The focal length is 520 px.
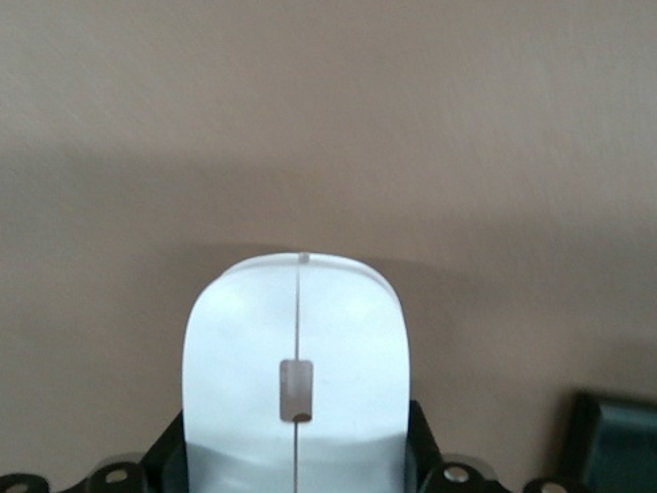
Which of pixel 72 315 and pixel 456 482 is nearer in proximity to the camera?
pixel 456 482

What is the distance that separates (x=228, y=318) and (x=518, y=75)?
0.356ft

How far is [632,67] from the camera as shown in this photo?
15.0cm

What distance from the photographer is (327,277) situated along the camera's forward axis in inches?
4.93

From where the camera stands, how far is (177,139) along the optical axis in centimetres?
15.9

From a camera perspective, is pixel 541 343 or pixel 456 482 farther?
pixel 541 343

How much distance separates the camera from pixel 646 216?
156 mm

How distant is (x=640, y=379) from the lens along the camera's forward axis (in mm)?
163

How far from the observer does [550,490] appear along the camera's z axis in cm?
10.6

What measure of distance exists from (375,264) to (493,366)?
50 millimetres

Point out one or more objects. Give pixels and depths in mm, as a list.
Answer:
- white mouse (297, 375): 125 mm

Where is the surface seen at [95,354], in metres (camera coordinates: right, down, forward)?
(-0.077, 0.035, 0.171)

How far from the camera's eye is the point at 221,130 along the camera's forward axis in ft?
0.520

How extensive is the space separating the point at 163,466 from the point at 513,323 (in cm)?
10.9

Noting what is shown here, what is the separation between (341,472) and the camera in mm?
129

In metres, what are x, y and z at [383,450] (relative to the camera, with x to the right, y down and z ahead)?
(0.014, 0.051, 0.129)

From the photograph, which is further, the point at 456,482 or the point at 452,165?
the point at 452,165
